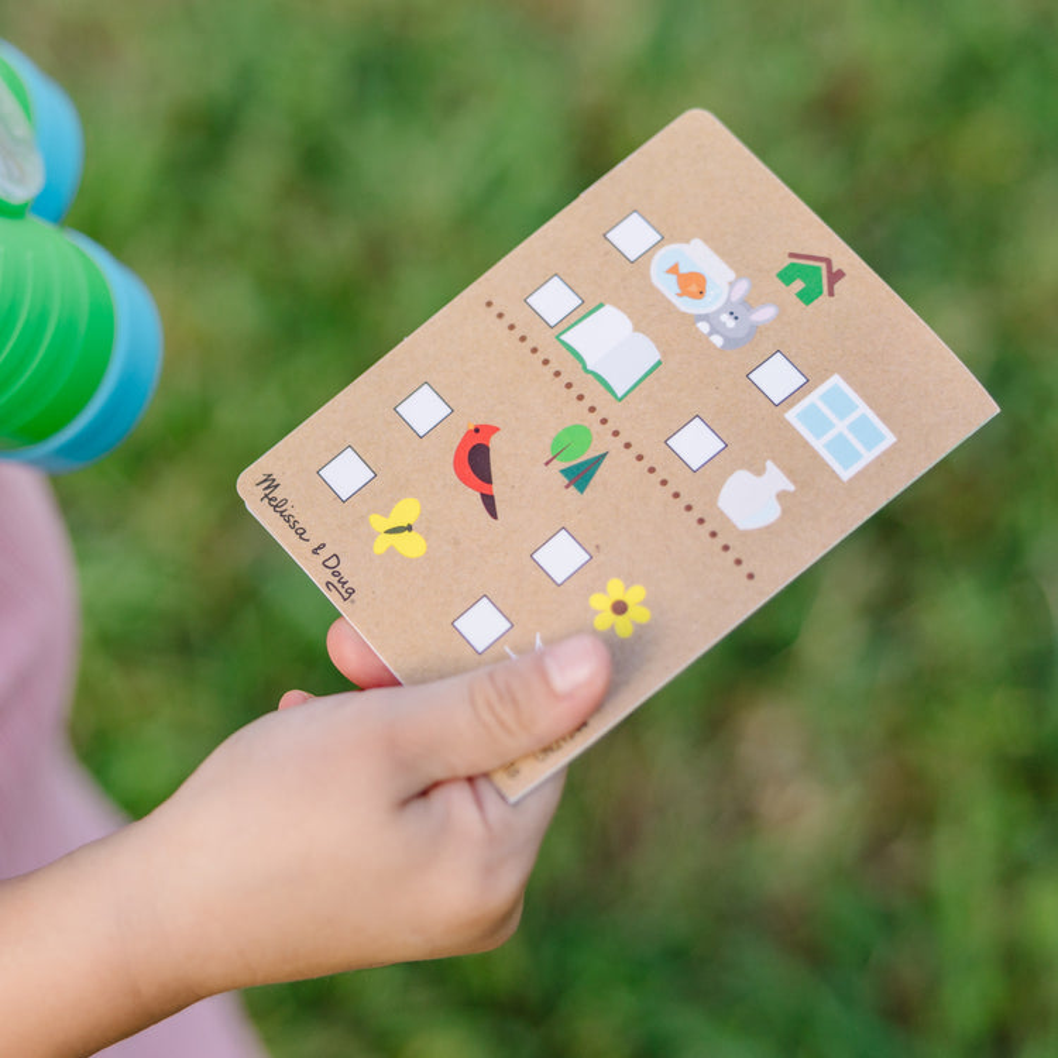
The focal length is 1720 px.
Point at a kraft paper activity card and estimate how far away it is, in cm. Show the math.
Location: (617, 433)
Opposite edges: (323, 586), (899, 298)
Span in pixels = sqrt((899 - 323)**2 + (586 - 298)**2) = 644 px
Real span ~ 14.0 cm
Depth = focal length * real span / span in pixels = 1720 * 14.0 / 644 = 37.4 cm
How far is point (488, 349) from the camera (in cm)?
38.3
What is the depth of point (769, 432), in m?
0.371
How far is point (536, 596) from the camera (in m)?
0.366
